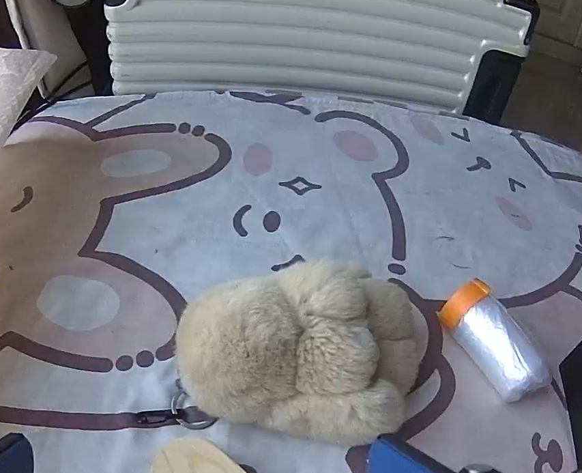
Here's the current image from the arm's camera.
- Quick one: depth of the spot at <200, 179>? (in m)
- It's roughly 0.455 metres from the lens.
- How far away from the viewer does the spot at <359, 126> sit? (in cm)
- 54.1 centimetres or so.
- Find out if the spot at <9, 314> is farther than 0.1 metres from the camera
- Yes
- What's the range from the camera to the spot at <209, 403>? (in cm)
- It's roughly 27.0 centimetres from the lens.
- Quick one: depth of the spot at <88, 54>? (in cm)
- Somewhere near 56.9 centimetres.
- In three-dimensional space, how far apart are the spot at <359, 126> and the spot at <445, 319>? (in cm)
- Just about 26.0 centimetres.
